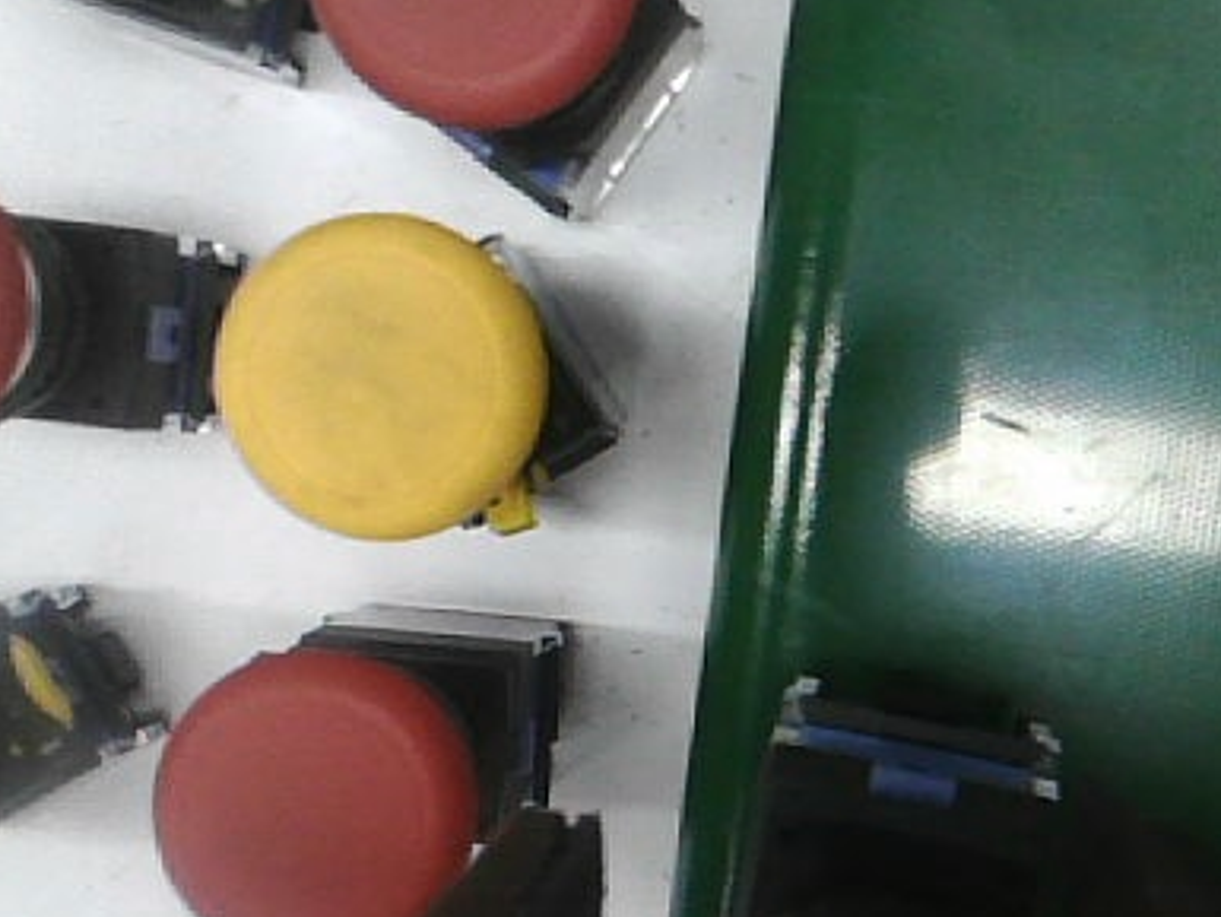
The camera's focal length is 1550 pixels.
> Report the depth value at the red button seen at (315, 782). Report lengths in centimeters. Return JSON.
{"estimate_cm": 19}
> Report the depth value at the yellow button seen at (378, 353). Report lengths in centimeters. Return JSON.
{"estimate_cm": 18}
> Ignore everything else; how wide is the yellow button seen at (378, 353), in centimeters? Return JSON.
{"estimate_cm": 4}
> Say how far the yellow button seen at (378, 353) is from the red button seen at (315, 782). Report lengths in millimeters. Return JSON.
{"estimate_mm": 51}
